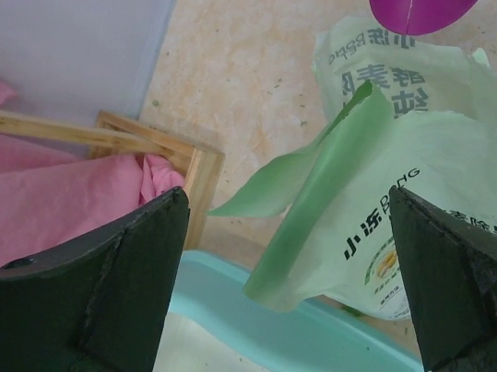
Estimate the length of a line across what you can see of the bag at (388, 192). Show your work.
True size ≈ 17.1 cm
Opposite edges: (327, 294), (472, 55)
Size in pixels = √((472 - 327)² + (294 - 55)²) = 280 px
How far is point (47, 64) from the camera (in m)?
0.52
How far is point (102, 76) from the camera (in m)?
0.59
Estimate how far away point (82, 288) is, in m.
0.07
